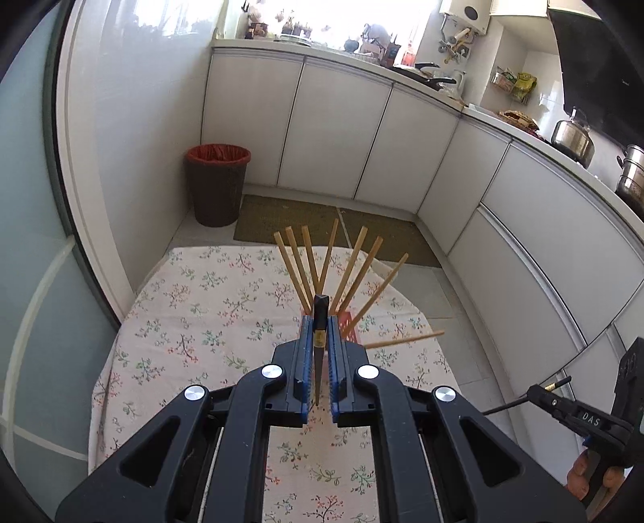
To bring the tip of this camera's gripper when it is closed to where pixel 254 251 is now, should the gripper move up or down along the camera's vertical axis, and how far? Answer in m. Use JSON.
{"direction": "up", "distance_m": 0.060}

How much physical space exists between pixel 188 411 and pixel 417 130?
4.241 ft

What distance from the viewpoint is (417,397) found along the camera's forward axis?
0.072 meters

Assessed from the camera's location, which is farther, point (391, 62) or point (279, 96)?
point (391, 62)

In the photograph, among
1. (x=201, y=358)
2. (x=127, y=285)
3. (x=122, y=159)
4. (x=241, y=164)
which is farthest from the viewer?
(x=241, y=164)

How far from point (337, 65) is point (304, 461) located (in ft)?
4.023

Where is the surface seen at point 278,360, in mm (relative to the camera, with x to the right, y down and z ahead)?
(-17, 37, 89)

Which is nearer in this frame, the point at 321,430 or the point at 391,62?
the point at 321,430

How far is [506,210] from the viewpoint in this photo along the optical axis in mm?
743

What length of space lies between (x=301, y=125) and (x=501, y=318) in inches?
44.98

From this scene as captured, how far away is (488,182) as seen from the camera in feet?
2.728

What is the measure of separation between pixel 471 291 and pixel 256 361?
0.924 meters

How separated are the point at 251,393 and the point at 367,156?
1211 mm

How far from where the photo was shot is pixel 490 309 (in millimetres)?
795

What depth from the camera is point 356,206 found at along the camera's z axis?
1334 millimetres

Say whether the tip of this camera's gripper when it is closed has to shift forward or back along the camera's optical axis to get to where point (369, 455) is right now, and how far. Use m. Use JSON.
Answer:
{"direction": "forward", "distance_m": 0.150}

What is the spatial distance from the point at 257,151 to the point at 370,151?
534 mm

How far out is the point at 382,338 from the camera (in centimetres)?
45.4

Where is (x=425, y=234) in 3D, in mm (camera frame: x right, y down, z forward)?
(590, -166, 1332)

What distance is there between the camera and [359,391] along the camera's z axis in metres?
0.073

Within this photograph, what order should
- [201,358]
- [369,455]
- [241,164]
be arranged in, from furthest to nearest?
1. [241,164]
2. [201,358]
3. [369,455]

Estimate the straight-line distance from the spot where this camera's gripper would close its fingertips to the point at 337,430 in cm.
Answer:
27.6

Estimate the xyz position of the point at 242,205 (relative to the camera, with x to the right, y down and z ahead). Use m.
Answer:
(-0.388, -0.282, 1.145)

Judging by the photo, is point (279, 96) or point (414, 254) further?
point (414, 254)

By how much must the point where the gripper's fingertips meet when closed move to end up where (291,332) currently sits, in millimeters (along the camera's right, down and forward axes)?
(-53, 86, 288)

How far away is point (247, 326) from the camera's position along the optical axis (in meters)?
0.404

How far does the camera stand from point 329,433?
0.300 metres
